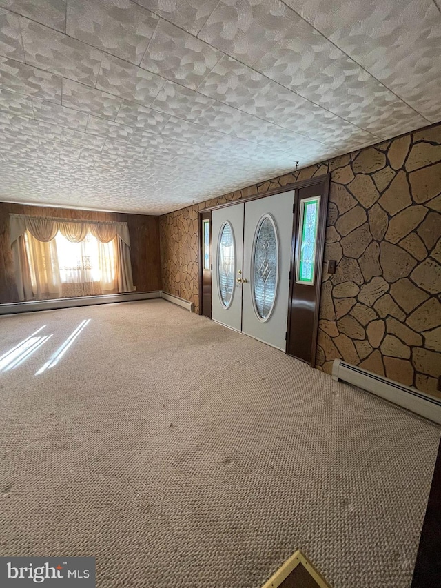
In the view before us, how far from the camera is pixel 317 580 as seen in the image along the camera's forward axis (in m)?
1.00

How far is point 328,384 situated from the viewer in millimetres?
2535

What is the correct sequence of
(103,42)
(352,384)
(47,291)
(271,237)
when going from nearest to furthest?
(103,42) → (352,384) → (271,237) → (47,291)

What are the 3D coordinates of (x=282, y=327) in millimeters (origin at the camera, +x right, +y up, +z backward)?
(859, -465, -3301)

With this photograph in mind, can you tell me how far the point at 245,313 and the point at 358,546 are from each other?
2.94m

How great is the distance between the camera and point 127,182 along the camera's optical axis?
337 centimetres

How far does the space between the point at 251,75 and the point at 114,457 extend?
248 centimetres

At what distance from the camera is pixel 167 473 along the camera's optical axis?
1519 mm

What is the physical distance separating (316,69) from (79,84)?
1326mm

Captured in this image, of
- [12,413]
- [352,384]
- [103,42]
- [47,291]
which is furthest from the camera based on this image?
[47,291]

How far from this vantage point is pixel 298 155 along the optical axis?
2.43m

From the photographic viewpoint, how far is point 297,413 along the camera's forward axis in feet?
6.81

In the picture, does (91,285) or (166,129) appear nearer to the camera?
(166,129)

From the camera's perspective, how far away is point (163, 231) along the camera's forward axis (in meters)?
6.45

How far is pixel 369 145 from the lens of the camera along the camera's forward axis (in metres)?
2.20

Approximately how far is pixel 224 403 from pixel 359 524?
47.3 inches

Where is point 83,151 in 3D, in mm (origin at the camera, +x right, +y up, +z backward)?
(-1334, 1385, -2338)

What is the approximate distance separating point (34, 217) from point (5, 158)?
3.06 meters

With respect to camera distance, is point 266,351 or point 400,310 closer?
point 400,310

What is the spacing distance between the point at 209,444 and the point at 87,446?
0.88 metres

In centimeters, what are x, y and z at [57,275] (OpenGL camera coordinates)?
(-372, 42, -546)

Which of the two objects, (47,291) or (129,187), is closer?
(129,187)

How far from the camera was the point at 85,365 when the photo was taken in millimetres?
2908
